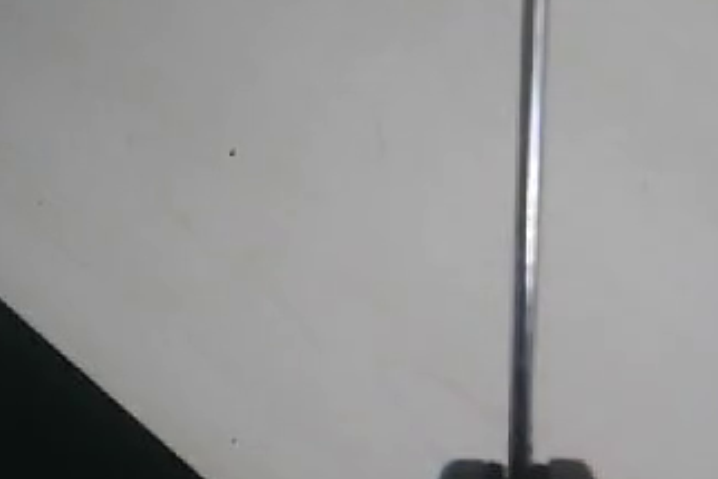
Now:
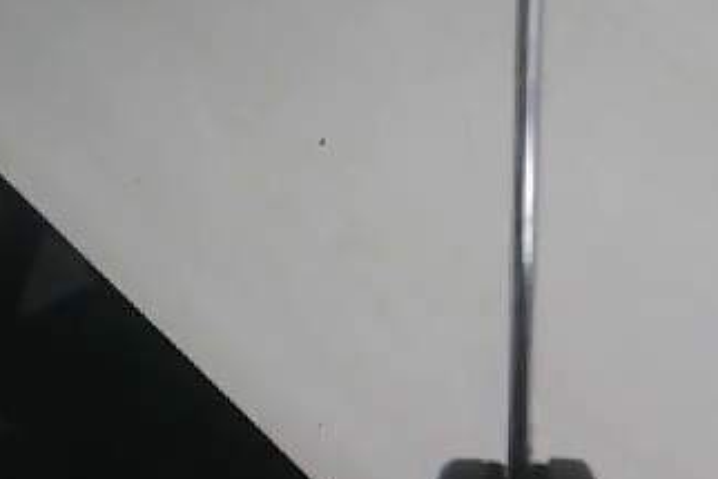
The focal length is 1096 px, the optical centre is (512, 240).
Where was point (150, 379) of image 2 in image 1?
[53, 420]
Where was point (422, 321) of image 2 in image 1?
[339, 326]
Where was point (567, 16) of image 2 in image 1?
[475, 16]
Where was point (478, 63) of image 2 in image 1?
[389, 66]
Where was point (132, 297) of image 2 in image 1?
[36, 325]
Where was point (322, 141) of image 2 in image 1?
[234, 152]
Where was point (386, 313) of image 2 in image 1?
[303, 320]
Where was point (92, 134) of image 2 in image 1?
out of view
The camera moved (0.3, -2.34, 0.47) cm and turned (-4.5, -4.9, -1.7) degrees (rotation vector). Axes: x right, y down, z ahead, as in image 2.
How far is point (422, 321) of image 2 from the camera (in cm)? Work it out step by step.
Same point in image 1: (339, 326)
Lens distortion: small
Without the rotation = (339, 326) rotated by (4.5, 4.9, 1.7) degrees = (433, 236)
Shift in y = 236 - 321 = -85 px
Pixels from centre = 236 - 240 = -4 px
Depth = (focal length * move down - pixels from centre * move ahead) / shift = (1096 * (-2.34) - (-4) * 0.47) / (-85) = (-2564.64 - (-1.88)) / (-85) = -2562.76 / (-85) = 30.2 cm
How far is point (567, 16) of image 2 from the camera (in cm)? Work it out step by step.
Same point in image 1: (475, 16)
Lens distortion: small
Without the rotation = (475, 16) rotated by (4.5, 4.9, 1.7) degrees = (577, -75)
Shift in y = -75 - 16 = -91 px
Pixels from centre = -75 - 240 = -315 px
Depth = (focal length * move down - pixels from centre * move ahead) / shift = (1096 * (-2.34) - (-315) * 0.47) / (-91) = (-2564.64 - (-148.05)) / (-91) = -2416.59 / (-91) = 26.6 cm
